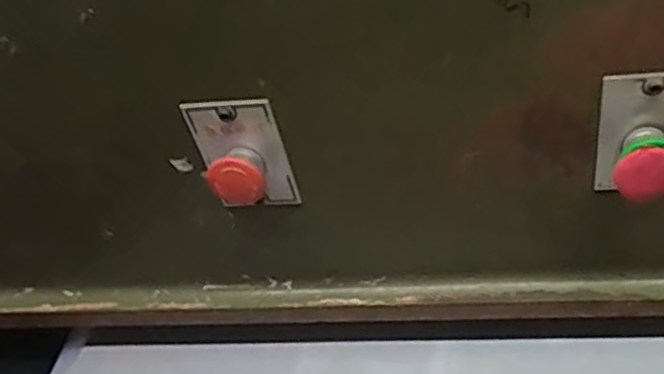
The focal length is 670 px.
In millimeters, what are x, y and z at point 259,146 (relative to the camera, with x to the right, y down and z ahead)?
(-48, -27, 477)

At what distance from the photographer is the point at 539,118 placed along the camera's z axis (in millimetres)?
415

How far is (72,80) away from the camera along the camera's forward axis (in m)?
0.485

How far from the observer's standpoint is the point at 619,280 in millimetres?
489

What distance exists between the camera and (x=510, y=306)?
51.1cm

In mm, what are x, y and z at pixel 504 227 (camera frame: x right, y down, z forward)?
(129, 30, 484)

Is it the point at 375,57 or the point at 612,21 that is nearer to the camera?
the point at 612,21

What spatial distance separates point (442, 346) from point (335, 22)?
0.947ft

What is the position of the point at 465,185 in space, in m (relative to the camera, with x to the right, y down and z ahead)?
(0.095, -0.001, 0.462)

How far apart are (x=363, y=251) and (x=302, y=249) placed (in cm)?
5.3

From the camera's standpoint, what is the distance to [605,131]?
1.356ft

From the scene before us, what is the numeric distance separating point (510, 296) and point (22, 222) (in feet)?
1.318

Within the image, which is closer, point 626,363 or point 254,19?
point 254,19

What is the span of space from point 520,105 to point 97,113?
301 mm

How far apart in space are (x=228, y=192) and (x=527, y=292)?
23.9 cm

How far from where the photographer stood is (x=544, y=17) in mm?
373

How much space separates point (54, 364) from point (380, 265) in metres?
0.317

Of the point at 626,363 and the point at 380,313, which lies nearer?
the point at 626,363

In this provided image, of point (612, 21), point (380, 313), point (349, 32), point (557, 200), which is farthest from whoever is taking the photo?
point (380, 313)

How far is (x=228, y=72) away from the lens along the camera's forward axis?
0.444m

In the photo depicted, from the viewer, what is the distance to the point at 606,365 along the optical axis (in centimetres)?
48.2

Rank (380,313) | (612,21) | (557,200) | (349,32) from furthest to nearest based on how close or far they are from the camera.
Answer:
(380,313) → (557,200) → (349,32) → (612,21)

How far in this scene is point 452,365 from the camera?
0.535 m
